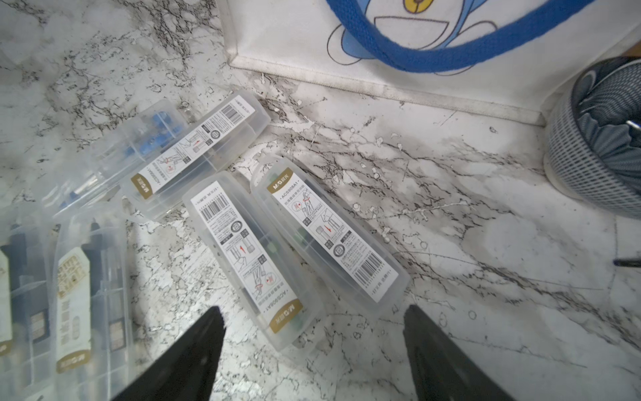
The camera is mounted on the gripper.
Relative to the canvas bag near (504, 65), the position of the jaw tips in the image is lower.
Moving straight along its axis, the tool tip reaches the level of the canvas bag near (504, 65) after 14.5 cm.
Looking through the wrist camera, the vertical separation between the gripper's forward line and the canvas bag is 9.4 cm up.
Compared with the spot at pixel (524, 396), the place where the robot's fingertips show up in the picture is higher.
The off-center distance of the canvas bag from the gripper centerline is 15.5 cm to the right.
